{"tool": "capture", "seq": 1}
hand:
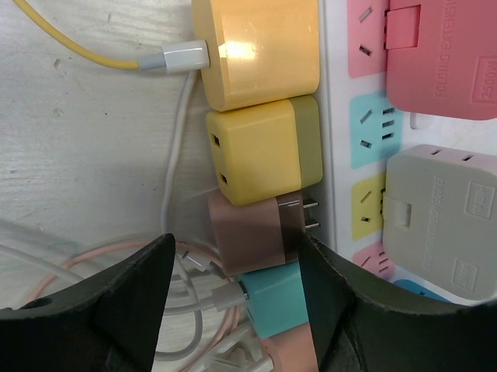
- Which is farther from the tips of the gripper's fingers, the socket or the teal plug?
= socket
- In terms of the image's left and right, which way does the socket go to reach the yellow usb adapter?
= left
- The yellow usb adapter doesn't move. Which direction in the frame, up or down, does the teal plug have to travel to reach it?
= up
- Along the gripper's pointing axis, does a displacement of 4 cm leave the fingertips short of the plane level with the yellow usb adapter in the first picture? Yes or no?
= No.
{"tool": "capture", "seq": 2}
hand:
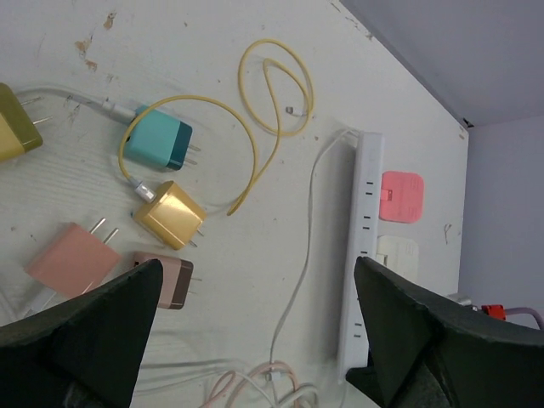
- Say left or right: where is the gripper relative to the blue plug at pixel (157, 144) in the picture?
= right
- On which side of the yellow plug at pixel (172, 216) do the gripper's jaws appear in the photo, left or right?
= right
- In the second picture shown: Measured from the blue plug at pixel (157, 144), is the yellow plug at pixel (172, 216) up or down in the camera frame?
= down
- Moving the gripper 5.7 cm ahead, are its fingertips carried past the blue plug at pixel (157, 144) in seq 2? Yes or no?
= No.
